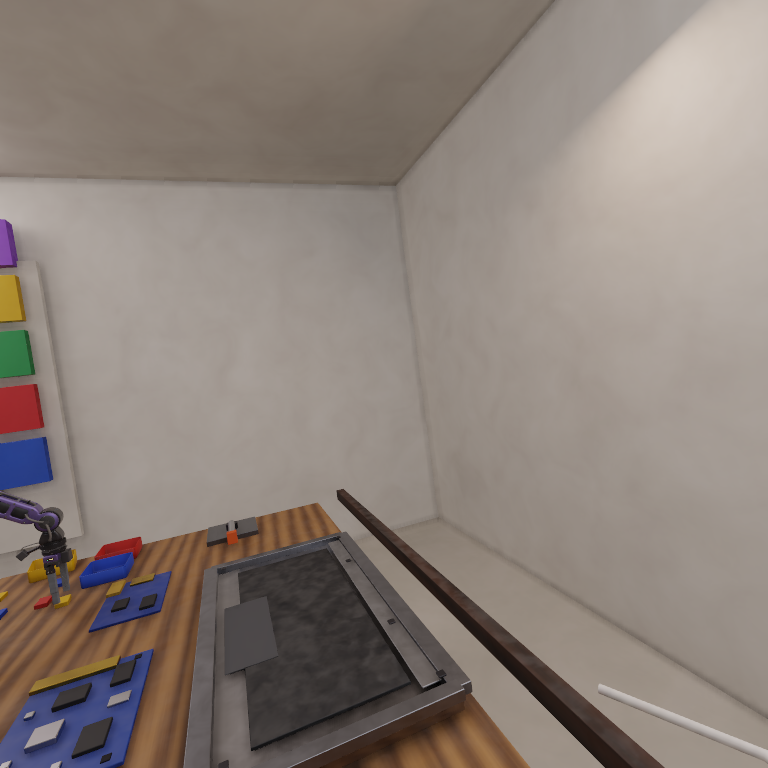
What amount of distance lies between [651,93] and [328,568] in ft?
6.578

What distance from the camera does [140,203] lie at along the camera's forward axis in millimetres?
2983

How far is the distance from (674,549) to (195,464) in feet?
9.476

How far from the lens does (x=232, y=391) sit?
3.191m

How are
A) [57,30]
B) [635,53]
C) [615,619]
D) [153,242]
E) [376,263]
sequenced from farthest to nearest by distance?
[376,263] > [153,242] > [615,619] > [57,30] > [635,53]

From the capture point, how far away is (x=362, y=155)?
305.5 centimetres

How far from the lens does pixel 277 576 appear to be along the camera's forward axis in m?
1.295

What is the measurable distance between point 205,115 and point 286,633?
2599 mm

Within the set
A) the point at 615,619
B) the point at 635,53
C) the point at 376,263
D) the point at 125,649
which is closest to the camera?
the point at 125,649

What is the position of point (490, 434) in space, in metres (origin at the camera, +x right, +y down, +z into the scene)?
(0.708, 0.336, 2.845)

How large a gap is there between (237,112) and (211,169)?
2.295ft

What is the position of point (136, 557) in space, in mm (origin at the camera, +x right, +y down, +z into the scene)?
(-974, 683, 1684)

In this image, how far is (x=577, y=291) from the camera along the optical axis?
78.95 inches

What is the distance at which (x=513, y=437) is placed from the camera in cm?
261.7

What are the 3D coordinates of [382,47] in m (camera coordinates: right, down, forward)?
(-0.007, -1.604, 2.040)

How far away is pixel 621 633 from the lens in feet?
6.614

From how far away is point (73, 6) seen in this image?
1.620 meters

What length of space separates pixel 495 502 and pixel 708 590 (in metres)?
1.365

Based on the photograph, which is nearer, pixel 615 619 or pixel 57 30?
pixel 57 30

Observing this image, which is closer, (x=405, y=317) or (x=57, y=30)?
(x=57, y=30)

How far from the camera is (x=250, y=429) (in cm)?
323.5

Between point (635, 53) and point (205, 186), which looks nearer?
point (635, 53)

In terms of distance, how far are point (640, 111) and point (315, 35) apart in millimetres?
1412
